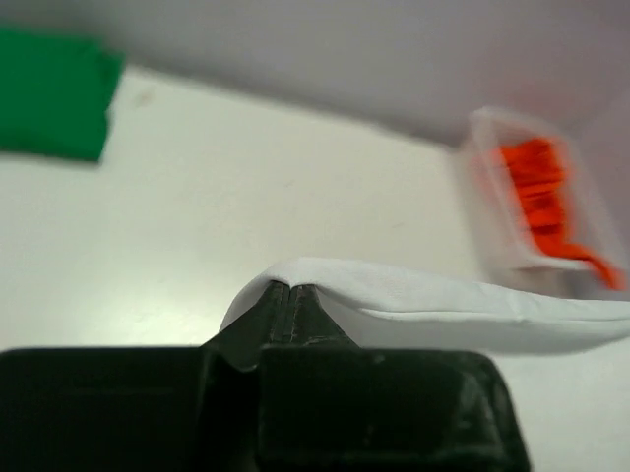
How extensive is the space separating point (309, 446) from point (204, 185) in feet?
1.89

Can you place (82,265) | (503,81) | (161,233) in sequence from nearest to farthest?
(82,265) → (161,233) → (503,81)

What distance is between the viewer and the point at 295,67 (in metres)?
0.67

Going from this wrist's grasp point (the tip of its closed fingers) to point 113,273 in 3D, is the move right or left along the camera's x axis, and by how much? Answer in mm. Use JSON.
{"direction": "left", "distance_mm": 233}

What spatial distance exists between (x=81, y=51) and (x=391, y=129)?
56.8cm

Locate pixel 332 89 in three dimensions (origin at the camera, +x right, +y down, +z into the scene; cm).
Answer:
(4.6, -28.1, 72.2)

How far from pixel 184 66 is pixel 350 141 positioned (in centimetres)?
32.5

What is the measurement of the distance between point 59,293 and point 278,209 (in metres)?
0.31

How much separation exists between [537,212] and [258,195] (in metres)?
0.59

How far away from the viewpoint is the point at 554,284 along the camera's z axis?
784 millimetres

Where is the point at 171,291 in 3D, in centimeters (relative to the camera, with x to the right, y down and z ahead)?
(-17.2, 6.6, 49.0)

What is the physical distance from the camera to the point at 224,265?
1.746 ft

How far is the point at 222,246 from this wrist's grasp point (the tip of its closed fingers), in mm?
411

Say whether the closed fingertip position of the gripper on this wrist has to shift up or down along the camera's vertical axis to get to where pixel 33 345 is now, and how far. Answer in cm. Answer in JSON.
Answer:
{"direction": "down", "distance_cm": 9.7}

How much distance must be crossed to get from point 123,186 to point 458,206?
2.003ft

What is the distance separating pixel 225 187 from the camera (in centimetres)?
59.0

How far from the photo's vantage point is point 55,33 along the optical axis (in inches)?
23.02

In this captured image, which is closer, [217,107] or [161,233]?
[161,233]

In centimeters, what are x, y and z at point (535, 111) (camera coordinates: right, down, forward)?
(48.3, -27.1, 80.8)

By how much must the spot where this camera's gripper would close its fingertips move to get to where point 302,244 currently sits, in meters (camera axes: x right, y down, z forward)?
(-0.002, -0.010, 0.447)

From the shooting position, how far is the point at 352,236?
25.18 inches

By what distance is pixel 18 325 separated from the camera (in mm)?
412

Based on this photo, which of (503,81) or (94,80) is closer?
(94,80)

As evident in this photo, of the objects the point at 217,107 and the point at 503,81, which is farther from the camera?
the point at 503,81

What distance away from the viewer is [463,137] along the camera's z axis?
85.2 cm

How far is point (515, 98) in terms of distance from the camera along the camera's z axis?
2.533 ft

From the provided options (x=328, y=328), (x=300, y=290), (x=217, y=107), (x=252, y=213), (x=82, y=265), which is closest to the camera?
(x=328, y=328)
